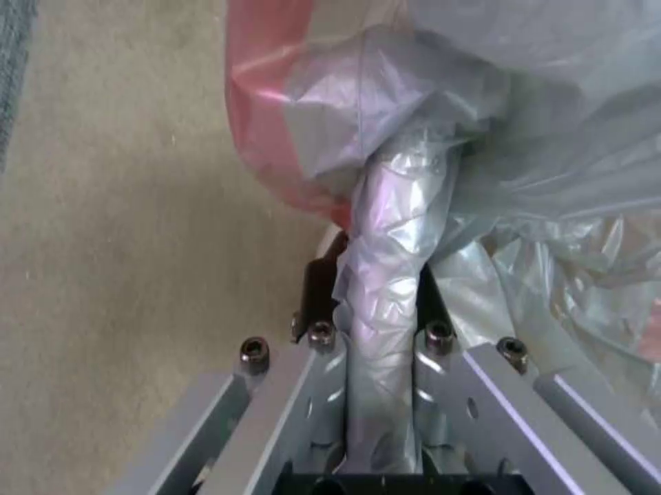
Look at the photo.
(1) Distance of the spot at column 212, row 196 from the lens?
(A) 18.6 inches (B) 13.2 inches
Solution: B
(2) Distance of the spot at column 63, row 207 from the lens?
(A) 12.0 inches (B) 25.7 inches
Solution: A
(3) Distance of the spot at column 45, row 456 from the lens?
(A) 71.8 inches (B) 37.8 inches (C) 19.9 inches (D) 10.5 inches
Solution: D
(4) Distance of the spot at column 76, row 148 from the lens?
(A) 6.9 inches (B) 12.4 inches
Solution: B
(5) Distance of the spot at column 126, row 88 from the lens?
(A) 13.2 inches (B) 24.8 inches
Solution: A
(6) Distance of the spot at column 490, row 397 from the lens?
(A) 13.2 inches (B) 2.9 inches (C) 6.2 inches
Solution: B
